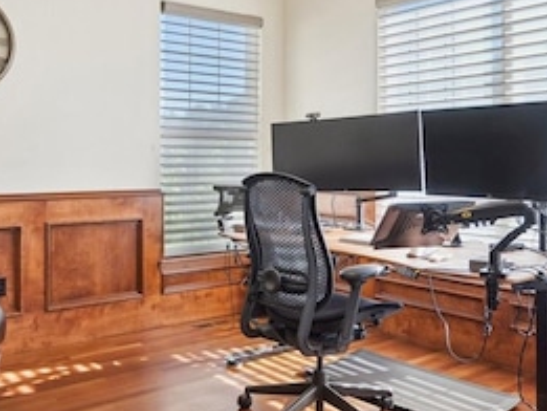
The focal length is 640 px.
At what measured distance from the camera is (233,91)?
4669 millimetres

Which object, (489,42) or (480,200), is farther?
(489,42)

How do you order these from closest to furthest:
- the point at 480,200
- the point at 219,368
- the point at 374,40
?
the point at 480,200 → the point at 219,368 → the point at 374,40

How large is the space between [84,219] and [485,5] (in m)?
2.67

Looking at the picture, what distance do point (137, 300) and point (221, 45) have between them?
1873mm

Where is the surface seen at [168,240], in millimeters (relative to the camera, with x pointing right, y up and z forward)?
(-719, -225, 4409)

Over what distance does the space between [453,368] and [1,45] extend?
10.1ft

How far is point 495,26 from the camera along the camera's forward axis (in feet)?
11.7

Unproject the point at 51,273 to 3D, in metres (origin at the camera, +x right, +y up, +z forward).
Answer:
(-1.32, -0.40, 3.84)

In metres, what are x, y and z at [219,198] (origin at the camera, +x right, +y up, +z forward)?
(-0.38, 0.06, 4.46)

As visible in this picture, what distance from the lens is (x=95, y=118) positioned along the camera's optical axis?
3.98m

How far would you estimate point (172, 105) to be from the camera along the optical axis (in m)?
4.34

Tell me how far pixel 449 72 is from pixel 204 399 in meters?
2.30

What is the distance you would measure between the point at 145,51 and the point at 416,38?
5.69ft

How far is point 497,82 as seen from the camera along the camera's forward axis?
3579mm

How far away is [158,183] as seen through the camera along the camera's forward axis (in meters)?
4.29

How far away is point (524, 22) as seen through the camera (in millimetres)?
3435

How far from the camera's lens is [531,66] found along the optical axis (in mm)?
3425

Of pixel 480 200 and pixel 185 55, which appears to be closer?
pixel 480 200

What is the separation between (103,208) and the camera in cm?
402

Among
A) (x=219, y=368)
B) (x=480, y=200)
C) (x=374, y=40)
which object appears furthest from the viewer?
(x=374, y=40)

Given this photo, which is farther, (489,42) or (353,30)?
(353,30)

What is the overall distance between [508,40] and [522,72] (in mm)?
199
